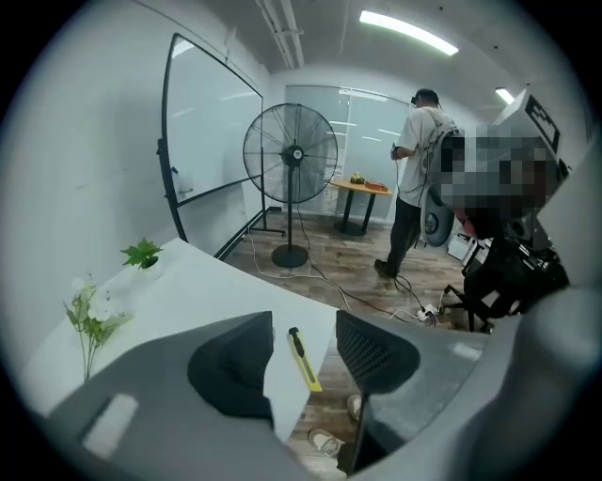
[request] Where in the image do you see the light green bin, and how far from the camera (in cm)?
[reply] No light green bin visible.
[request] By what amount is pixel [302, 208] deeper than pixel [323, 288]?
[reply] 146.5 cm.
